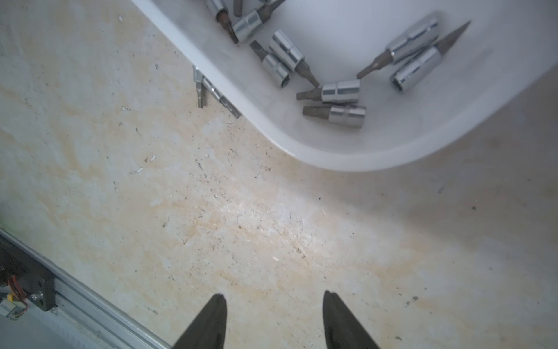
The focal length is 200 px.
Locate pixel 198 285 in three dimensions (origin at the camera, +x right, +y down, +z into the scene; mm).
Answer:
(-81, 98, 206)

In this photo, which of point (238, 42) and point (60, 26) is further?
point (60, 26)

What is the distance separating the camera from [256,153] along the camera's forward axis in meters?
0.152

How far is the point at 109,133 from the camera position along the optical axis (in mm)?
195

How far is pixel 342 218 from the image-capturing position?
0.143 metres

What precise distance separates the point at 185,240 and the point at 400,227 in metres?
0.187

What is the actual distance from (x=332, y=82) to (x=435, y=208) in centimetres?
9.8

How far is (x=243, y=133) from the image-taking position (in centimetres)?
15.1

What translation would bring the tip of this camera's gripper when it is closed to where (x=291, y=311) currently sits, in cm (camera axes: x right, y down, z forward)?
(1.4, 5.6, 8.1)

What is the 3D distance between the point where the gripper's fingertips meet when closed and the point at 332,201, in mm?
74

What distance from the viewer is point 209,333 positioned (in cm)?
7.1

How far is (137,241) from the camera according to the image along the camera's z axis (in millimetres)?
220

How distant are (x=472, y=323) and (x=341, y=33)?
19.8 cm

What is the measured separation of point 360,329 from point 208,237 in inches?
5.91

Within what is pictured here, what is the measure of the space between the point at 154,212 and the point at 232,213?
9.2 centimetres

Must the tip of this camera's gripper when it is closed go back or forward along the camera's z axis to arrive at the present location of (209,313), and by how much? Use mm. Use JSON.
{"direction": "back", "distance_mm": 18}

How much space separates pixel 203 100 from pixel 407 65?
0.138 metres

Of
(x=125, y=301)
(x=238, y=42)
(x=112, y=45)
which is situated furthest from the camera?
(x=125, y=301)

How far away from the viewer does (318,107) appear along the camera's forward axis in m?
0.128

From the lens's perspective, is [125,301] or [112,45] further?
[125,301]

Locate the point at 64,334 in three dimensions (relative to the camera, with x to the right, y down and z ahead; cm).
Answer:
(-33.6, 22.1, 30.9)

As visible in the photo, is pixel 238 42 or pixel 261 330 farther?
pixel 261 330

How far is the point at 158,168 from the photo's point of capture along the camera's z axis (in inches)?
7.32

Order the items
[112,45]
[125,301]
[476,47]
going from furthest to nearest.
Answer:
[125,301] → [112,45] → [476,47]

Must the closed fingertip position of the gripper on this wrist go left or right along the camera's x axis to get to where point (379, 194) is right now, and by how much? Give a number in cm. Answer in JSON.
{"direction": "right", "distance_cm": 6.9}

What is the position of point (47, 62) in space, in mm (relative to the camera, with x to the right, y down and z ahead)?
(-231, -116, 199)

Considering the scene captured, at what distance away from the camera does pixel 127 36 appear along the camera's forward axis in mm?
163
